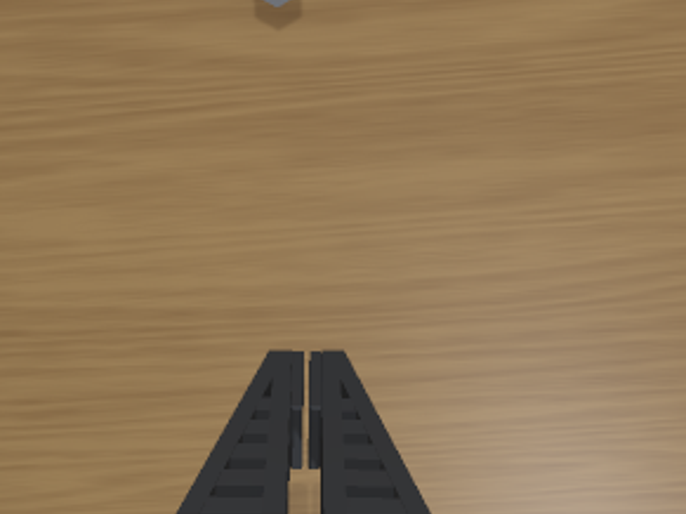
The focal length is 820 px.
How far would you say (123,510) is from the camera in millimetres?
315

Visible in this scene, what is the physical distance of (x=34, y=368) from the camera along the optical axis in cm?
28.1

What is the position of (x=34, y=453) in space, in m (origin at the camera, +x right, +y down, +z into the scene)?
(-0.111, 0.071, 0.300)

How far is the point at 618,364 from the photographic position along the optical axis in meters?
0.28

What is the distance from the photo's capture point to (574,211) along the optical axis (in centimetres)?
25.4

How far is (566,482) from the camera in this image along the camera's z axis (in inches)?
12.28

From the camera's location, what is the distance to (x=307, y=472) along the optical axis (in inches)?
12.09

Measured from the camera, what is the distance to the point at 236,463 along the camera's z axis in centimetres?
11.8

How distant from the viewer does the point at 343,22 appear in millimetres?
222

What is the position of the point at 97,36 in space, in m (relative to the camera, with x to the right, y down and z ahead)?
(-0.068, -0.061, 0.223)

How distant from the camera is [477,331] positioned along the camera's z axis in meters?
0.28
